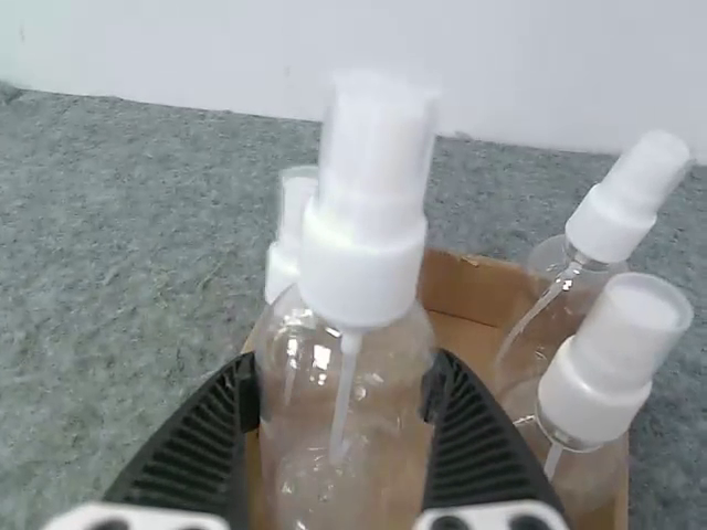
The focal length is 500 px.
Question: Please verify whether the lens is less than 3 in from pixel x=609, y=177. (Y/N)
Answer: N.

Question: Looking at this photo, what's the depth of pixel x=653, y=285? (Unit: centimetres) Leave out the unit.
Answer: 11.7

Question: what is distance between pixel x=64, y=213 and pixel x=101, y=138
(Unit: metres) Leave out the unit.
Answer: 0.086

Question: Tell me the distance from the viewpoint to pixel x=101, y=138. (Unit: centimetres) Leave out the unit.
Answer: 40.0

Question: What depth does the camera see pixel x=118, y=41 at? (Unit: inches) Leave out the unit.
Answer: 15.6

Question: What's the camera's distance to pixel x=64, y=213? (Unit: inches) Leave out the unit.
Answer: 13.6

